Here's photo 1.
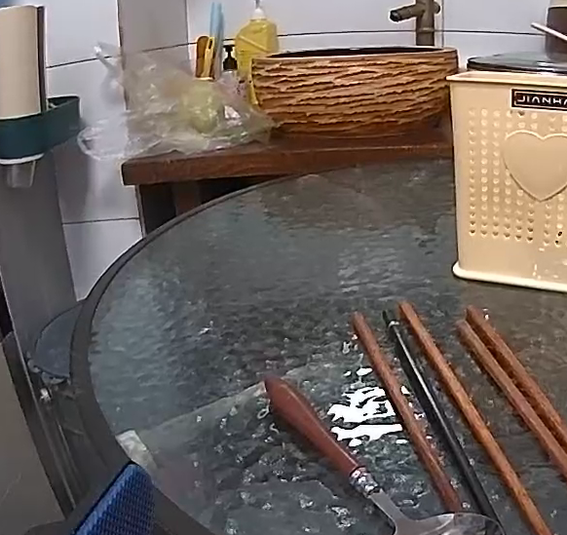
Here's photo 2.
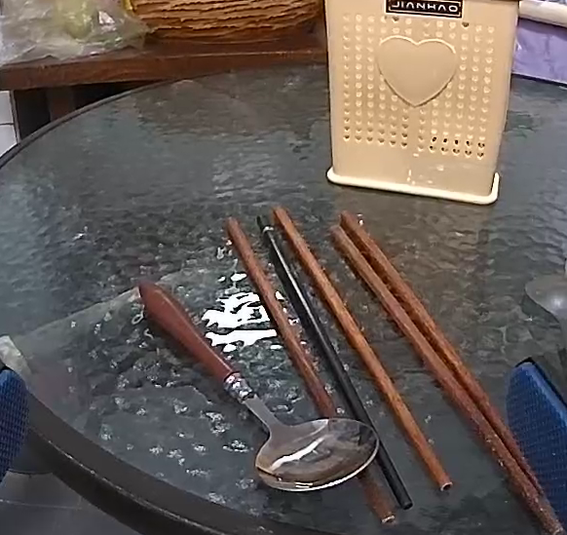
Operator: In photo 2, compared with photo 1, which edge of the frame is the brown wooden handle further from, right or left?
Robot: Right
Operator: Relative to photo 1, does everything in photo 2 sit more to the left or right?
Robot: Left
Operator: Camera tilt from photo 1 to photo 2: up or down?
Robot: Down
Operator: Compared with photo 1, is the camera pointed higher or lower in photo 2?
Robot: Lower
